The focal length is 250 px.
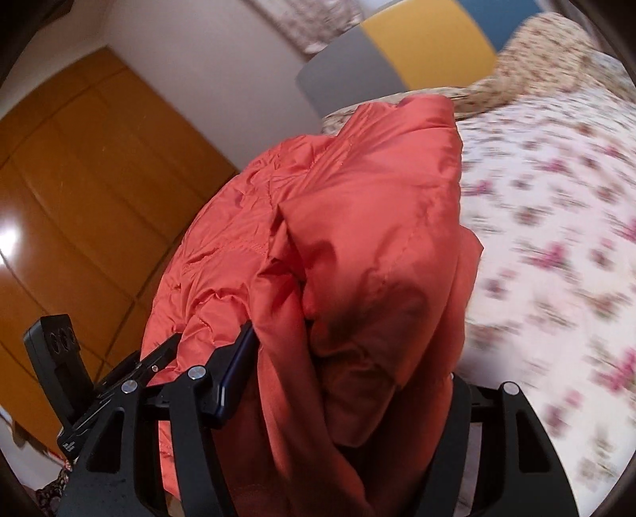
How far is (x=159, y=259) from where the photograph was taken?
116.0 cm

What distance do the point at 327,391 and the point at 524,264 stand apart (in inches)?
7.55

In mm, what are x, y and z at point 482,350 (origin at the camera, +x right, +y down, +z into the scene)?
(123, 62, 144)

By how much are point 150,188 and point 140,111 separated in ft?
2.12

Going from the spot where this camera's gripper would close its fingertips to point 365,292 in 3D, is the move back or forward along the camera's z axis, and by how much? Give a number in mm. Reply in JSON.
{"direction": "back", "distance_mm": 53}

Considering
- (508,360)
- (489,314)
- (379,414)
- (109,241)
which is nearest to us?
(379,414)

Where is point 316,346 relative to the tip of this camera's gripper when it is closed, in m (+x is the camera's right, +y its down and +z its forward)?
(-0.002, -0.008, -0.046)

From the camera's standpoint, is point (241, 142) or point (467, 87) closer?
point (467, 87)

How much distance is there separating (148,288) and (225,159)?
3.473 feet

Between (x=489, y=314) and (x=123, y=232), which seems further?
(x=123, y=232)

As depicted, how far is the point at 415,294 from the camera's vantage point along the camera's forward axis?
7.1cm

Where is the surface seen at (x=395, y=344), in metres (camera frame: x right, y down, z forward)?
(0.024, 0.024, 0.071)

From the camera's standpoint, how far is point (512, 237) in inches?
6.58

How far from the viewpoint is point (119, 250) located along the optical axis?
97.8cm

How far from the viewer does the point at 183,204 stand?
4.287 ft

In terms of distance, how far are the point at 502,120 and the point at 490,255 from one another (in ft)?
1.30

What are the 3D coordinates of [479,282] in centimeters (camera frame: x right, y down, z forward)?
(14.0, 1.4, 17.9)

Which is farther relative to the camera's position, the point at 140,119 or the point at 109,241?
the point at 140,119

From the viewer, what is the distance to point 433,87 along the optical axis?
60.7 cm

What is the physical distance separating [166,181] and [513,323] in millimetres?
1645

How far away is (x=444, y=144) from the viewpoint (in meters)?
0.10

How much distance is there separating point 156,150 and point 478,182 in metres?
1.69

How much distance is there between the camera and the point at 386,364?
2.76 inches

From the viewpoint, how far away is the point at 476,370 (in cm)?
13.6

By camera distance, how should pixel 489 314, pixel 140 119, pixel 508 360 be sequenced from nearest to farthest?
pixel 508 360 < pixel 489 314 < pixel 140 119

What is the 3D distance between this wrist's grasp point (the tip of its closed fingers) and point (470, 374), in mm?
115

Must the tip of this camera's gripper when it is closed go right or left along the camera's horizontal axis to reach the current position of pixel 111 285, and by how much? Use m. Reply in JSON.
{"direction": "left", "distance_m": 1.060}
